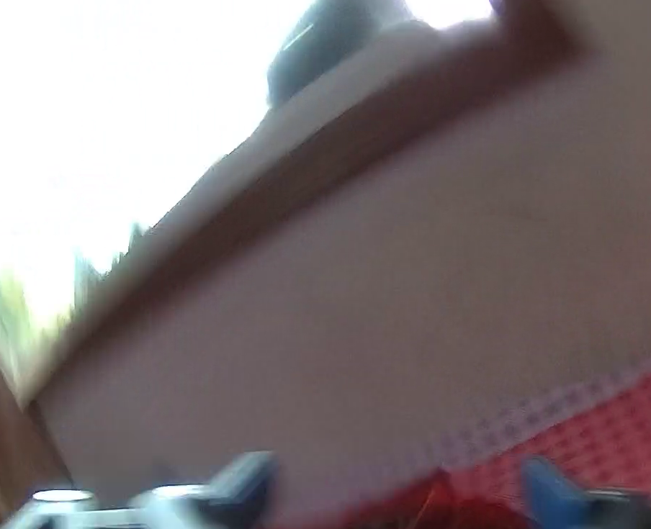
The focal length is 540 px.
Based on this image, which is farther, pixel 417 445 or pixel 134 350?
pixel 134 350

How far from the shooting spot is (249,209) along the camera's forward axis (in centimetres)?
65.3

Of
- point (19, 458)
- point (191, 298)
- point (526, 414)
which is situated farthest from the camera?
point (19, 458)

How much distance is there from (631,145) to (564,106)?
0.251ft

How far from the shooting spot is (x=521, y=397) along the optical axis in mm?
552

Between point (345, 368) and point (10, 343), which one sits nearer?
point (345, 368)

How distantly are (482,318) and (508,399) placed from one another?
0.099m

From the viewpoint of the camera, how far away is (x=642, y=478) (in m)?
0.334

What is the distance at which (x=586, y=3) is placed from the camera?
0.453 meters

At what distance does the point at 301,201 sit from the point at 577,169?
306 mm

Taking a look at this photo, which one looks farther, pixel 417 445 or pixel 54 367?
pixel 54 367

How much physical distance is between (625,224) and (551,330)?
5.48 inches

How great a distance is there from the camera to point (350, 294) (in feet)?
2.042

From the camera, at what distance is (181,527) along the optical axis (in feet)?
0.251

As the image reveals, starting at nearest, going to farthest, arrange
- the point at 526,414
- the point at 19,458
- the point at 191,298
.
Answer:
the point at 526,414
the point at 191,298
the point at 19,458

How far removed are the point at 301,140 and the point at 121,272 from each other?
0.353m

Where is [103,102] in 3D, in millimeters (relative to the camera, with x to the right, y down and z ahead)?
(-373, -277, 819)

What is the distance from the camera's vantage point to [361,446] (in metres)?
0.663

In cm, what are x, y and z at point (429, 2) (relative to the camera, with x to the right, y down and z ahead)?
(10.5, -30.0, 55.1)

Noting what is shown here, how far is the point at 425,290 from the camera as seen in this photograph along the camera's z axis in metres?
0.583

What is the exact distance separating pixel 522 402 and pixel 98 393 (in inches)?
27.30

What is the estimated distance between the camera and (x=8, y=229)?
1.006 m

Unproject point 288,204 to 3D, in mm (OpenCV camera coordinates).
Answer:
(-44, -70, 630)
